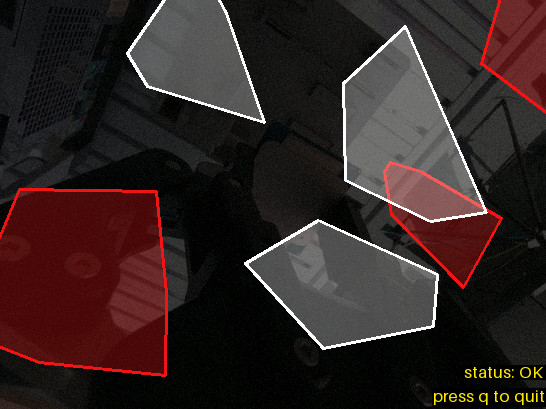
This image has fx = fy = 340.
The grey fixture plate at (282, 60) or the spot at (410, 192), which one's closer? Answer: It looks like the grey fixture plate at (282, 60) is nearer.
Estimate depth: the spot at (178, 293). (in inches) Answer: It's roughly 20.5 in from the lens.
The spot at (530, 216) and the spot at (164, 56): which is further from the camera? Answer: The spot at (530, 216) lies farther out.
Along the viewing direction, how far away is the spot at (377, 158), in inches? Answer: It's about 16.3 in away.
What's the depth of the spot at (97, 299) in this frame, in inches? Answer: 2.3 in, roughly.
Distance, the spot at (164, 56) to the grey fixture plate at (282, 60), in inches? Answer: Looks like 5.0 in.
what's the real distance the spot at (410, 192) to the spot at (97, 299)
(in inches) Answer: The distance is about 55.0 in.
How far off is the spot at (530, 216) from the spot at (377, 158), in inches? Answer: I get 52.2 in.
